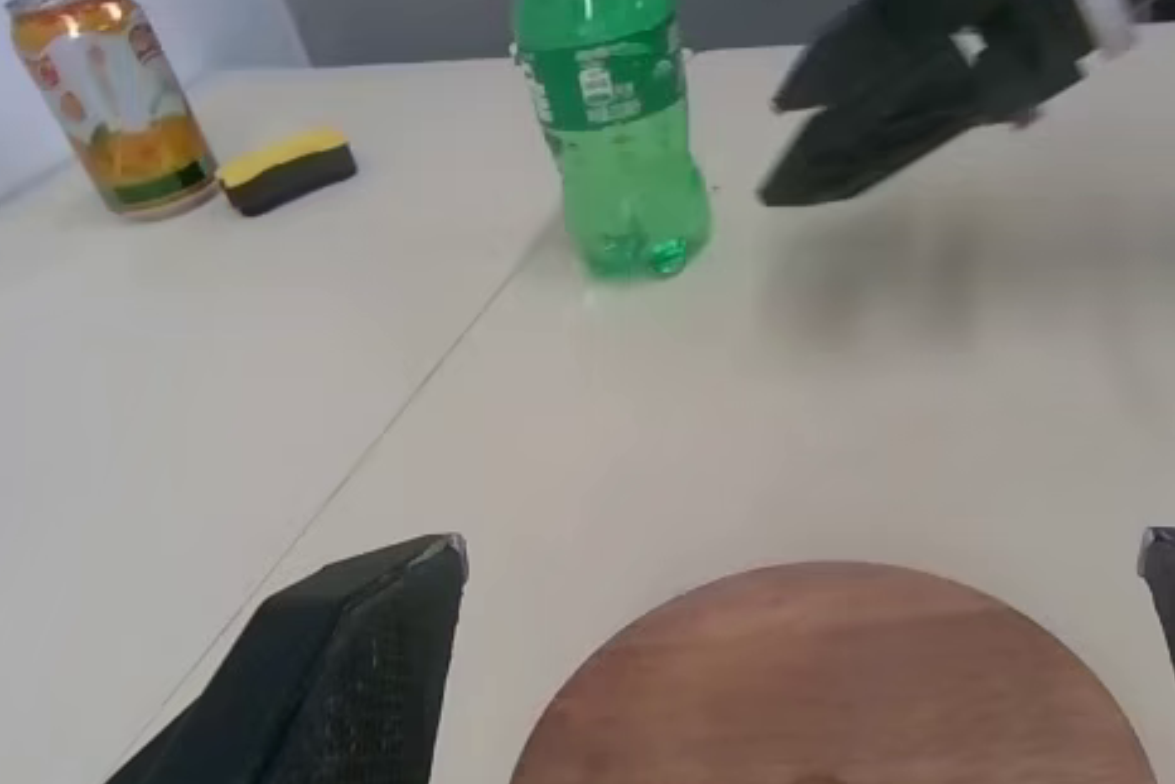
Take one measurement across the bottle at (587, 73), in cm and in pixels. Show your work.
Real size ≈ 5.9 cm
Endpoints: (528, 84), (682, 57)
Size in pixels = √((682 − 528)² + (84 − 57)²) = 156 px
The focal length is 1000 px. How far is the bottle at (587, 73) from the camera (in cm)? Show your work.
Depth = focal length × real size ÷ size in pixels = 1000 × 5.9 ÷ 156 = 37.8 cm
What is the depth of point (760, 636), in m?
0.243
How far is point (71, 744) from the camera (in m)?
0.269
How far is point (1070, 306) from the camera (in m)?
0.351
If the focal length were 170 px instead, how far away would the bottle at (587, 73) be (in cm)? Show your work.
Depth = focal length × real size ÷ size in pixels = 170 × 5.9 ÷ 156 = 6.4 cm
